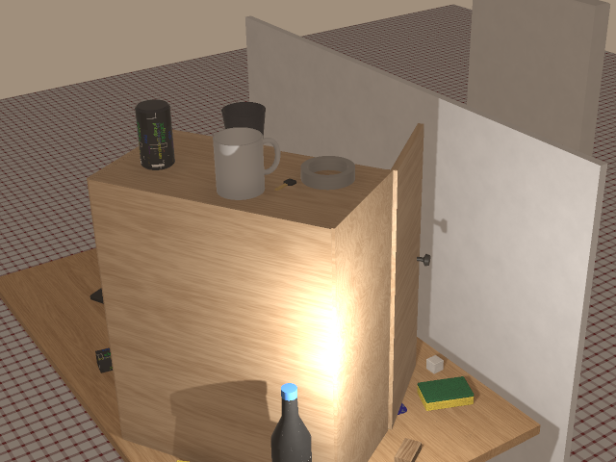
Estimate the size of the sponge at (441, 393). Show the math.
Physical span ~ 12.0 cm
Edges: (419, 397), (471, 389)
Apparent span = sqrt((471 - 419)**2 + (397 - 389)**2) = 53 px
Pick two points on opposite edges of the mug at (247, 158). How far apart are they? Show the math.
Physical span ~ 13.4 cm
Edges: (245, 127), (250, 198)
Apparent span = sqrt((250 - 245)**2 + (198 - 127)**2) = 71 px
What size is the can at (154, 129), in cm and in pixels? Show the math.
Physical span ~ 13.1 cm
Edges: (151, 100), (159, 169)
Apparent span = sqrt((159 - 151)**2 + (169 - 100)**2) = 69 px
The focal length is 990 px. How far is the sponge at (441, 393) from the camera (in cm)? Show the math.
Depth = focal length * physical span / apparent span = 990 * 12.0 / 53 = 224.2 cm
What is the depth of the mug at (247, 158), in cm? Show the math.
Depth = focal length * physical span / apparent span = 990 * 13.4 / 71 = 186.8 cm
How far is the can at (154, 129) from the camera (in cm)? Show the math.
Depth = focal length * physical span / apparent span = 990 * 13.1 / 69 = 188.0 cm
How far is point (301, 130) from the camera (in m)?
2.834
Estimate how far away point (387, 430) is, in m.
2.148
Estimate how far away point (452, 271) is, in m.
2.411
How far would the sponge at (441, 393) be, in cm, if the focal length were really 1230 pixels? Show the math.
Depth = focal length * physical span / apparent span = 1230 * 12.0 / 53 = 278.5 cm
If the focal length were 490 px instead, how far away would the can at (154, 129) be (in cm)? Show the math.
Depth = focal length * physical span / apparent span = 490 * 13.1 / 69 = 93.0 cm
